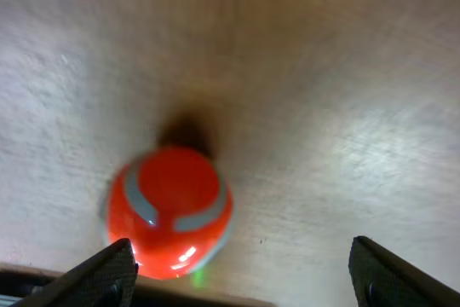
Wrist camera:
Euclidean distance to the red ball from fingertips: 3.7 cm
